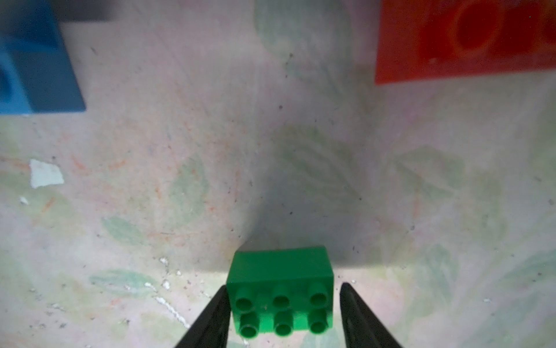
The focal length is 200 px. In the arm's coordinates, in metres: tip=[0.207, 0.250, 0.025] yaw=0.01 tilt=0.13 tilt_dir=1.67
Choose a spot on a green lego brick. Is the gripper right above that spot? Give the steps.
Green lego brick: pixel (279, 264)
Where the gripper would land: (281, 292)
Offset right in the image ≈ -0.001 m
Offset up in the image ≈ 0.013 m
Image right, in the arm's axes = (cos(yaw), sin(yaw)) = (cos(0.01), sin(0.01)) = (1.000, 0.010)
Image up, in the arm's axes = (-sin(yaw), cos(yaw)) = (-0.010, 1.000)
Move = offset right * image right + offset up * image up = -0.001 * (1.000, 0.010) + 0.013 * (-0.010, 1.000) = (-0.001, 0.013) m
Goal = tip + move = (0.207, 0.250) + (-0.001, 0.013) = (0.206, 0.263) m
Length of the move = sqrt((-0.001)^2 + 0.013^2) = 0.013 m
Lined up (within 0.02 m)? 0.013 < 0.02, so yes
